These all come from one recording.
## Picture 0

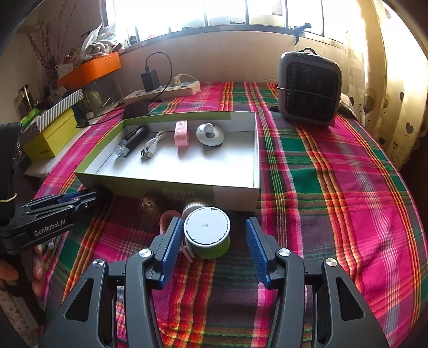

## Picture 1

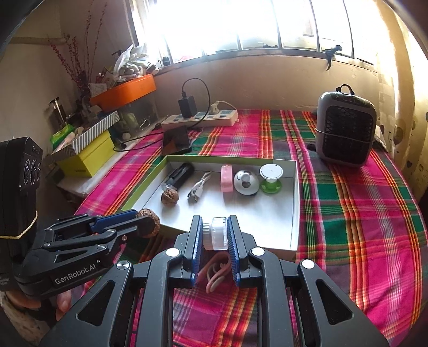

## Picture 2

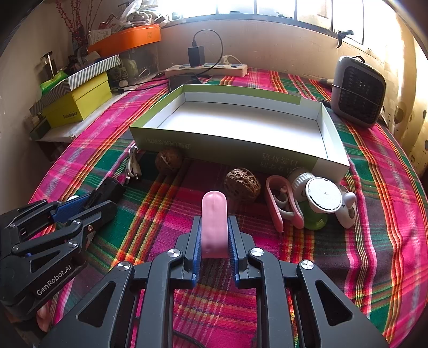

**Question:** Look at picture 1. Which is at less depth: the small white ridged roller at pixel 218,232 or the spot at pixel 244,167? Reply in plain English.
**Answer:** Measured from the camera, the closer of the small white ridged roller at pixel 218,232 and the spot at pixel 244,167 is the small white ridged roller at pixel 218,232.

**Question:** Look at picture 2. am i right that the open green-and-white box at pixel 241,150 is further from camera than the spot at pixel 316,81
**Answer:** No.

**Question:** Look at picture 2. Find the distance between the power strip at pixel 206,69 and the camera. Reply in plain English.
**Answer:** The distance from the camera to the power strip at pixel 206,69 comes out to 15.8 in.

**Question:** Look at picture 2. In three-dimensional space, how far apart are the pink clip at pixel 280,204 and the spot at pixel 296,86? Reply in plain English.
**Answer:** The vector from the pink clip at pixel 280,204 to the spot at pixel 296,86 has a length of 15.5 in.

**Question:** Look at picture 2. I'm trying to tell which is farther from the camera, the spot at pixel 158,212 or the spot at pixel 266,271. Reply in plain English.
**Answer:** Checking the spot at pixel 158,212 against the spot at pixel 266,271, the farther from the camera turns out to be the spot at pixel 158,212.

